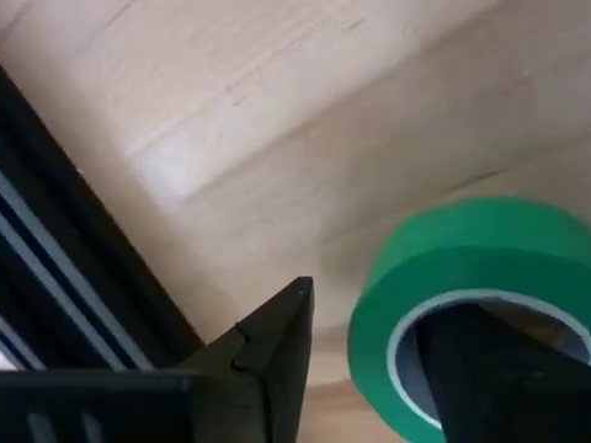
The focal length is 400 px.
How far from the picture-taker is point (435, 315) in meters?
0.085

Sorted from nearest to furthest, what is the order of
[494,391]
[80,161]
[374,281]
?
[494,391]
[374,281]
[80,161]

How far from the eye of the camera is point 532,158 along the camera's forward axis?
0.080m

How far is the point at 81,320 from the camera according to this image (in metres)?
0.137

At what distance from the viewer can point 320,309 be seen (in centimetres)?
11.8

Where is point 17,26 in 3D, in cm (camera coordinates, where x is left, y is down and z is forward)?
(7.7, -5.4, 11.7)

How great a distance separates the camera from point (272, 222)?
0.111 metres

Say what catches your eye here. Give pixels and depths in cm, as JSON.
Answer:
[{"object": "black frame rail", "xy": [38, 246], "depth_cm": 13.3}, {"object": "green tape roll", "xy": [506, 295], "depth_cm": 7.2}]

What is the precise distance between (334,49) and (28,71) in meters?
0.094

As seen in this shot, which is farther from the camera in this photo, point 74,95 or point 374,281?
point 74,95

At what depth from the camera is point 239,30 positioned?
93 millimetres

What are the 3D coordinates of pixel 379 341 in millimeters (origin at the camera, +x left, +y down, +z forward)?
(-19, 27, 88)

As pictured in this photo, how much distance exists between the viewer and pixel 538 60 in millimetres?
73

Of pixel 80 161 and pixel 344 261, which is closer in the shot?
pixel 344 261

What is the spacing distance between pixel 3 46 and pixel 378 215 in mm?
119

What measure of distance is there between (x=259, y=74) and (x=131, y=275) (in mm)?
79

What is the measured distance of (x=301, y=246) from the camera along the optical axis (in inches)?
4.37
